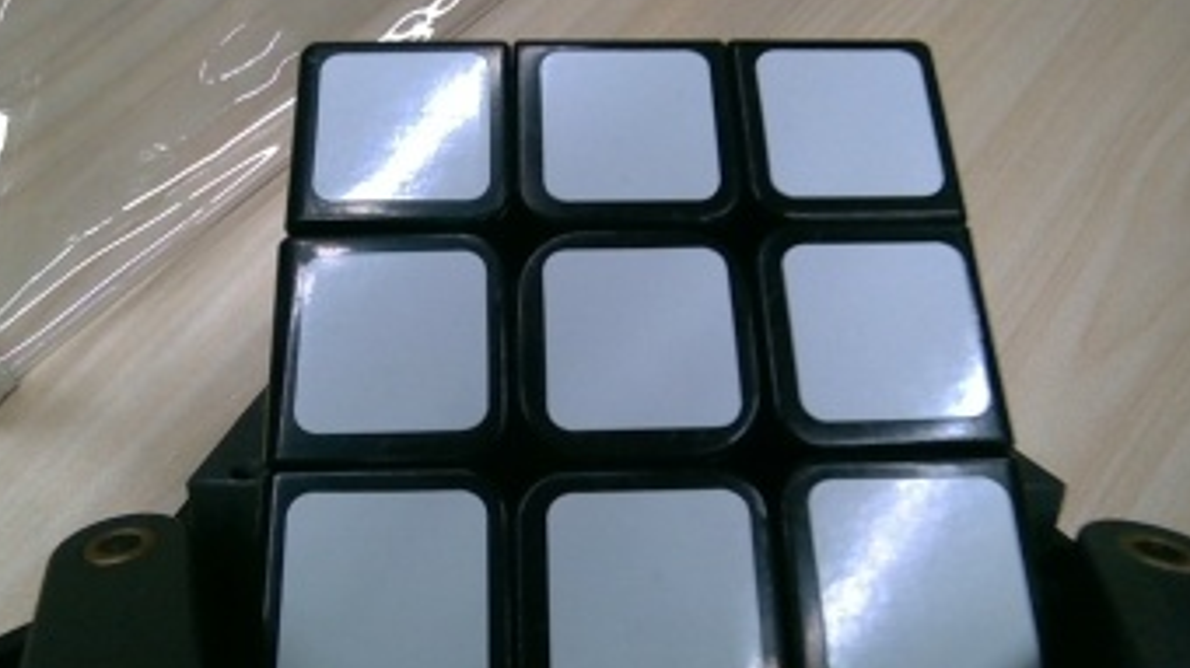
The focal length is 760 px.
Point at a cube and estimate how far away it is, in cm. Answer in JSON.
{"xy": [649, 652], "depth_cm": 5.8}
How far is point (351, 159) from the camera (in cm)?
7.4
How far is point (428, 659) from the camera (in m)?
0.060
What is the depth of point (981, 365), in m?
0.067
